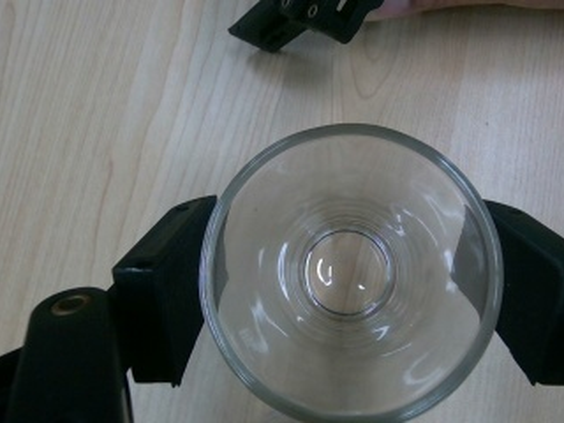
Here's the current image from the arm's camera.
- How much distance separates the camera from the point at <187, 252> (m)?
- Measured from the camera, the point at <187, 252> is 0.084 metres away.
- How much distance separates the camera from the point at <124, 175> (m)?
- Looking through the camera, the point at <124, 175> is about 0.214 metres away.
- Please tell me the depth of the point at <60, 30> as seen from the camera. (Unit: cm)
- The point at <60, 30> lies at roughly 23.6 centimetres from the camera.
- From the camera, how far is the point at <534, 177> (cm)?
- Looking through the camera, the point at <534, 177> is about 17.7 centimetres away.
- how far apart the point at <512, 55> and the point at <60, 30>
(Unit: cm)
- A straight line from the point at <512, 55> to the point at <60, 30> would be 25.6 centimetres long.
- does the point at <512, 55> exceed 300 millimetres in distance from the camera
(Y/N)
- N
